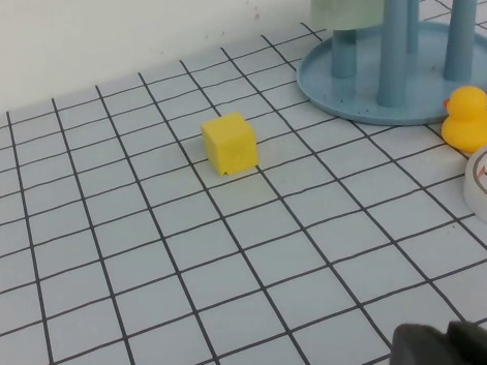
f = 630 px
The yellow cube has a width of 4.6 cm.
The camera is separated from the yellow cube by 52.1 cm.
